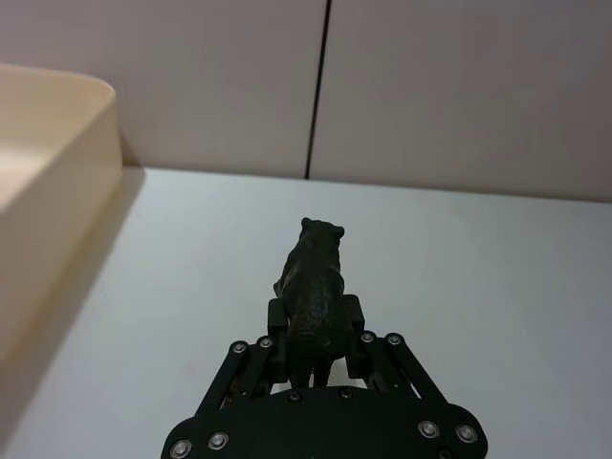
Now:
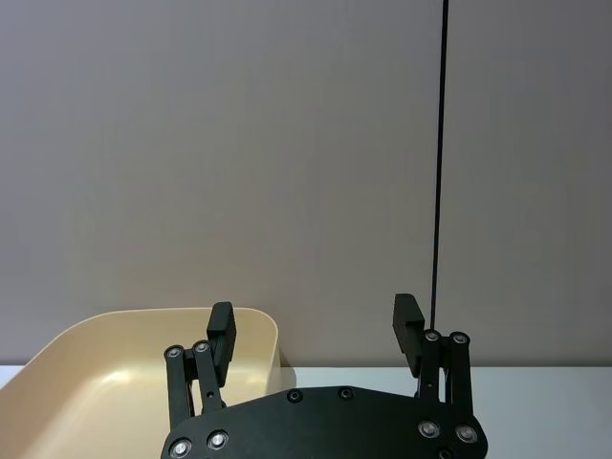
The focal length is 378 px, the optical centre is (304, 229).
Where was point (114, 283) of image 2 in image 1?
out of view
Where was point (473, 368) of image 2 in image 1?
[349, 183]
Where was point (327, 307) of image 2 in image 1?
[187, 84]
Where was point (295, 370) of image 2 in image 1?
[146, 172]
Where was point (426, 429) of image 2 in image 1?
on the gripper
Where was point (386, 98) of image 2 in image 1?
out of view
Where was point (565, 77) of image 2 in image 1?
out of view
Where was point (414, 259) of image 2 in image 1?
[298, 23]
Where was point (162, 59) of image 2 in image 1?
out of view
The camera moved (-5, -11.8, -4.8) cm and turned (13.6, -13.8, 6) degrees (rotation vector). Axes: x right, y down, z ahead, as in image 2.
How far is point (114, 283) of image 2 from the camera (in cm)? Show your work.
Same point in image 1: out of view, so can't triangulate
Depth ≈ 41.5 cm
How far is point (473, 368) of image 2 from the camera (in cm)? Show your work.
Same point in image 1: (349, 183)
Lens distortion: small
Without the rotation = (349, 183) rotated by (-13.6, 13.8, -6) degrees = (445, 264)
Parallax in y = 264 - 368 = -104 px
Pixels from centre = 264 - 229 = 35 px
Depth = (focal length * move down - pixels from centre * move ahead) / parallax = (378 * (-11.8) - 35 * (-4.8)) / (-104) = (-4460.4 - (-168)) / (-104) = -4292.4 / (-104) = 41.3 cm
